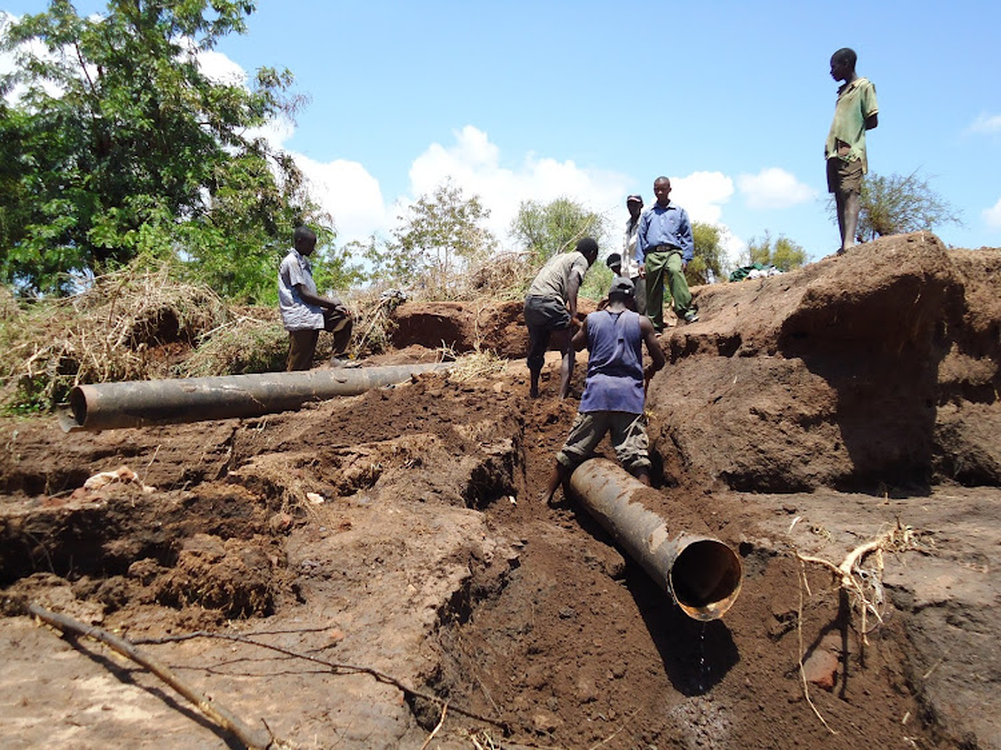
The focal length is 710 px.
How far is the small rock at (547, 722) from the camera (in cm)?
365.0
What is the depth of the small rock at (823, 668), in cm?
374.6
